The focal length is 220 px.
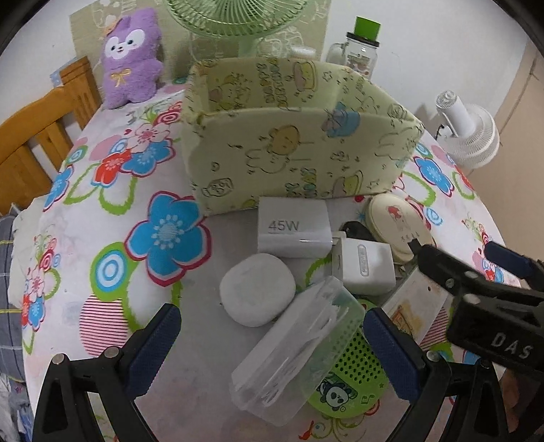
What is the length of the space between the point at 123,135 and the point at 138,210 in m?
0.176

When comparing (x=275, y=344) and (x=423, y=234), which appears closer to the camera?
(x=275, y=344)

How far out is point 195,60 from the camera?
38.8 cm

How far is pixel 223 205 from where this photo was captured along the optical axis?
7.06 inches

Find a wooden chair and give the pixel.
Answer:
[28,142]

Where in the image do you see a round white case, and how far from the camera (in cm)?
(257, 289), 14.5 cm

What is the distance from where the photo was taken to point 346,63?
36.3 cm

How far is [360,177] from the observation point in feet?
0.613

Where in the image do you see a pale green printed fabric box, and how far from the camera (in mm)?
(300, 153), 149 mm

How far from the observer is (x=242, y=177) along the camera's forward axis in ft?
0.515

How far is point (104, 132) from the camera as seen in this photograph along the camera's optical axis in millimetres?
275

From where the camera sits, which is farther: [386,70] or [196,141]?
[386,70]

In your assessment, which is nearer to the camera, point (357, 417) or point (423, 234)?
point (357, 417)

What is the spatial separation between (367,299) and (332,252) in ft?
0.163

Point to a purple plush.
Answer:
[131, 52]

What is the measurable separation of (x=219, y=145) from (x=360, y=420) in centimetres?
21.8

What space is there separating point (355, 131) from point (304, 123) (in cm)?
4.1

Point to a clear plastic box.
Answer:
(297,350)

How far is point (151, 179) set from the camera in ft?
0.703

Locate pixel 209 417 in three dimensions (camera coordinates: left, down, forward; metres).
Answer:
(0.043, 0.133, 0.102)

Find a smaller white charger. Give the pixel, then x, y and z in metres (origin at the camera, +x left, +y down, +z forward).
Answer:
(367, 266), at (-0.071, 0.032, 0.151)

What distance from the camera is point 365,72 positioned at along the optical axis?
0.361 meters

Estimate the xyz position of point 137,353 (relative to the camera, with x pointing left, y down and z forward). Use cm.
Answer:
(5.0, 4.8, 6.0)
